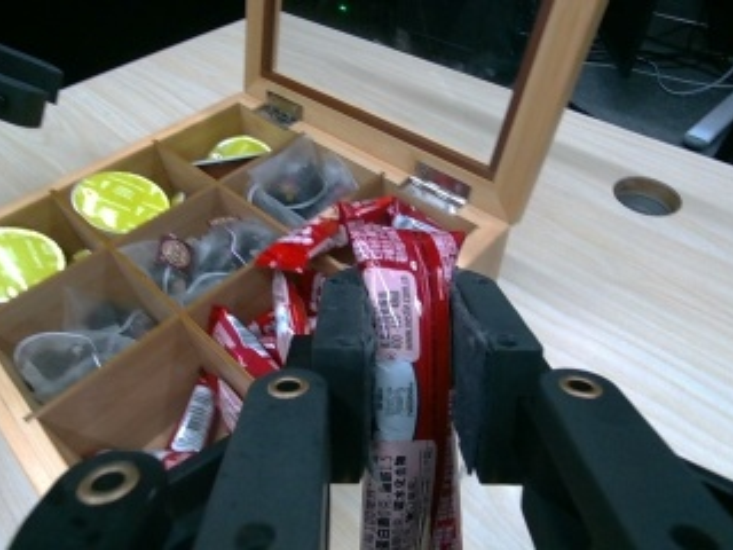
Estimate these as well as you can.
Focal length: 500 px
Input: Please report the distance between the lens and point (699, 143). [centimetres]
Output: 151.4 cm
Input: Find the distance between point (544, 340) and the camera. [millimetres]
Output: 300 mm
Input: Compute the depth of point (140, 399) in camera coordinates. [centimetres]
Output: 23.0 cm
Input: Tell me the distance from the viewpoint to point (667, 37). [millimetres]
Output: 2024 mm
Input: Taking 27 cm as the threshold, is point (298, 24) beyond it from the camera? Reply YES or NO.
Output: YES
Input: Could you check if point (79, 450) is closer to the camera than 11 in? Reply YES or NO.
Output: YES
